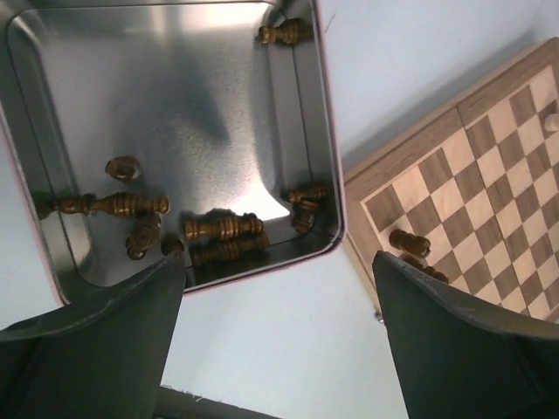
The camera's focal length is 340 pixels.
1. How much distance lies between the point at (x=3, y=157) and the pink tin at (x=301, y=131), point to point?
about 196 mm
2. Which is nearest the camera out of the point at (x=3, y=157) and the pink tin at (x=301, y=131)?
the point at (x=3, y=157)
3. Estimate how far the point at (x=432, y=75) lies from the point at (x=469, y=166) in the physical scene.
about 89 mm
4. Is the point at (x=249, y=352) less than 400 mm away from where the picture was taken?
yep
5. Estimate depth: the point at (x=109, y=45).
about 214 mm
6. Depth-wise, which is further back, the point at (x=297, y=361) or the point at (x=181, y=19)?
the point at (x=297, y=361)
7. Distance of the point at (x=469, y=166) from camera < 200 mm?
nope
